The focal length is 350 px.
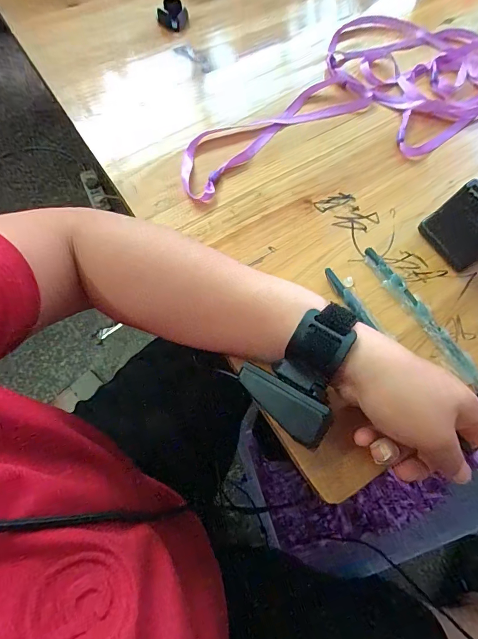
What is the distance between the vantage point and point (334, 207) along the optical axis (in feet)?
1.164

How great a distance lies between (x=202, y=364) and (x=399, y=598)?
65.7 centimetres

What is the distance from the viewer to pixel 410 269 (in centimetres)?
32.8

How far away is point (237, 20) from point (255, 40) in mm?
47

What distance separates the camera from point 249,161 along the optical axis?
37.8 cm

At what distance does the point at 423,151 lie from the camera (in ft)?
1.267

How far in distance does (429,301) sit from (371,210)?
0.110m

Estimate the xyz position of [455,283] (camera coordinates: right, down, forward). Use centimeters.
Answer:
(20.4, -3.3, 32.4)

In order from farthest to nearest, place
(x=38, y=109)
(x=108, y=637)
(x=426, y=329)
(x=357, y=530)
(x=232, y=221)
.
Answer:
(x=38, y=109) > (x=357, y=530) > (x=232, y=221) > (x=426, y=329) > (x=108, y=637)

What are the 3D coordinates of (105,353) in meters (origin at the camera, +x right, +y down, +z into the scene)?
(-0.396, 0.103, 1.068)

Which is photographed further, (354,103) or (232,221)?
(354,103)

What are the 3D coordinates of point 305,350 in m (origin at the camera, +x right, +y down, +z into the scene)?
(0.042, 0.020, 0.218)

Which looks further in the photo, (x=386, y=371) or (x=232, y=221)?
(x=232, y=221)

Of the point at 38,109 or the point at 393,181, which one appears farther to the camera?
the point at 38,109

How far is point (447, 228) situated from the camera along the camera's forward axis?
30.6 centimetres

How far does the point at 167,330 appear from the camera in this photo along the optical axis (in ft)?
0.904

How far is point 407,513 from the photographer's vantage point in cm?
71.0

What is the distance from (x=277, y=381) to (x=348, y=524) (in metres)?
0.652

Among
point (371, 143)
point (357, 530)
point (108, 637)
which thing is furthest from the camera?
point (357, 530)

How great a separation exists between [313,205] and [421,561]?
97.3 cm

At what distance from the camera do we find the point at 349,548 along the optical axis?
0.704 m

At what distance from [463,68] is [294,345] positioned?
46.1 cm

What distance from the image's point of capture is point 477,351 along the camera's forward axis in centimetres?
29.9
